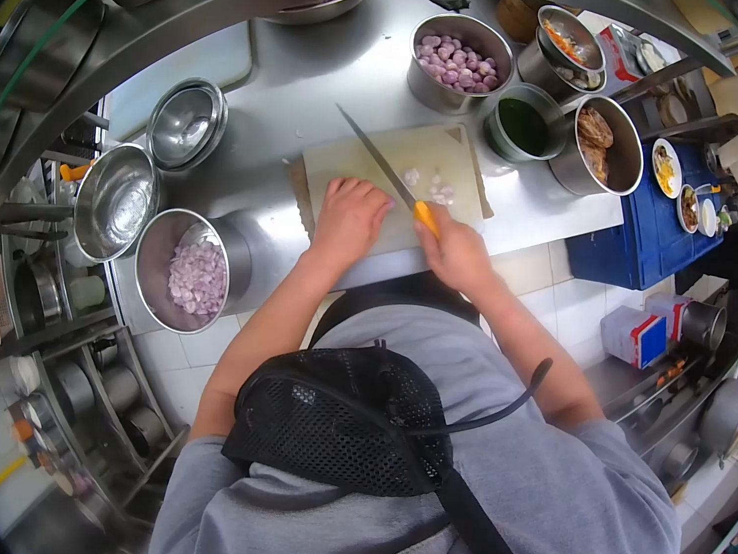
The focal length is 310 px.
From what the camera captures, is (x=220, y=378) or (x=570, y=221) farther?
(x=570, y=221)

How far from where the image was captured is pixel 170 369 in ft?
4.518

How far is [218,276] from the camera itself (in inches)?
19.98

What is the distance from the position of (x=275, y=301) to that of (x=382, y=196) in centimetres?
21.3

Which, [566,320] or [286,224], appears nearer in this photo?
[286,224]

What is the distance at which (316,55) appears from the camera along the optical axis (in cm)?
48.4

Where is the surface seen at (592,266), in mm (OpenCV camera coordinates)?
(1039, -43, 1154)

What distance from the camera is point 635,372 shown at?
1.335 m

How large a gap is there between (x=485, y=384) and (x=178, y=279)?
531 millimetres

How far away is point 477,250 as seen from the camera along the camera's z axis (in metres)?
0.409

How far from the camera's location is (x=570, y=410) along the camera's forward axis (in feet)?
1.034

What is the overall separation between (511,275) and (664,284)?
52.10 inches

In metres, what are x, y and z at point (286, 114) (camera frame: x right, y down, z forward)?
(-0.159, -0.302, 0.500)

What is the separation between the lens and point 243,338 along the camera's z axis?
36.5 centimetres

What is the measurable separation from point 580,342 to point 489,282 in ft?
5.364

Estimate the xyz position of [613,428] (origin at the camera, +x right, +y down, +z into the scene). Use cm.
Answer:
(28.6, 18.4, 24.3)

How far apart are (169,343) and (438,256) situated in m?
1.552

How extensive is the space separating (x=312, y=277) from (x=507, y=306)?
10.41 inches

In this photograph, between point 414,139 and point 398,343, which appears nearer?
point 398,343

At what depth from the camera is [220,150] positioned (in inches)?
19.95

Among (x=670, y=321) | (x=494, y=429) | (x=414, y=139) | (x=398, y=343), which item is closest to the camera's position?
(x=494, y=429)

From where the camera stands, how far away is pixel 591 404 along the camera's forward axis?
12.29 inches

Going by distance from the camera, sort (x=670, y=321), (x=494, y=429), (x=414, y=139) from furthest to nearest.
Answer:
(x=670, y=321) → (x=414, y=139) → (x=494, y=429)
